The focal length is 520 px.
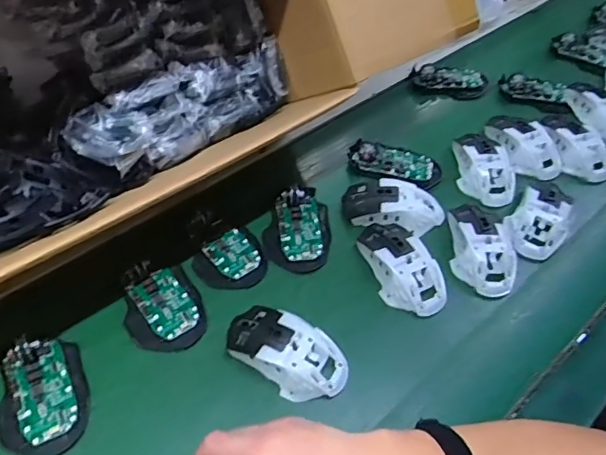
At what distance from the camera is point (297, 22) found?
569mm

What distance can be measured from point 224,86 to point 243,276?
20.5cm

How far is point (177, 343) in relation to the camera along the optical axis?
48.7cm

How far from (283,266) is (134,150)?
0.189 m

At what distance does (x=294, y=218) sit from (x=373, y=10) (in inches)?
10.99

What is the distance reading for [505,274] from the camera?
1.785 feet

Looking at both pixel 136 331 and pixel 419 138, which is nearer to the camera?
pixel 136 331

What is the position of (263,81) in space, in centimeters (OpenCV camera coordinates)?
(-4.6, -17.0, 60.9)

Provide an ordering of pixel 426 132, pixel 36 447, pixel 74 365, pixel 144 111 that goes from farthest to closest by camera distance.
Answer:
1. pixel 426 132
2. pixel 144 111
3. pixel 74 365
4. pixel 36 447

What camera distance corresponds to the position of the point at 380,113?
818mm

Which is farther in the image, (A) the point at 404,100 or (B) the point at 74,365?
(A) the point at 404,100

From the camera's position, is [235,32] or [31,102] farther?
[235,32]

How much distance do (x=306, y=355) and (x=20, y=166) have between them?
308mm

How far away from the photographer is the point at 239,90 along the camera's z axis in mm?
587

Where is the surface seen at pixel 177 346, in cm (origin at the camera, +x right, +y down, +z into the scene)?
(-11.6, 11.0, 48.4)

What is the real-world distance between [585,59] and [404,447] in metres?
0.751

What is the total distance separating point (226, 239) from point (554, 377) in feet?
1.158

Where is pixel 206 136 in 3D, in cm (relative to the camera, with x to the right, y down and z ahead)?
(-10.4, -9.8, 56.5)

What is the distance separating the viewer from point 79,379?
466 millimetres

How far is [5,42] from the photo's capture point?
19.59 inches

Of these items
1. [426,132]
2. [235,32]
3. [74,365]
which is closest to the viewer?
[74,365]

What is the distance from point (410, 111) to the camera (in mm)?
781

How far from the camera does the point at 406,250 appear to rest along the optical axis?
53.7 centimetres
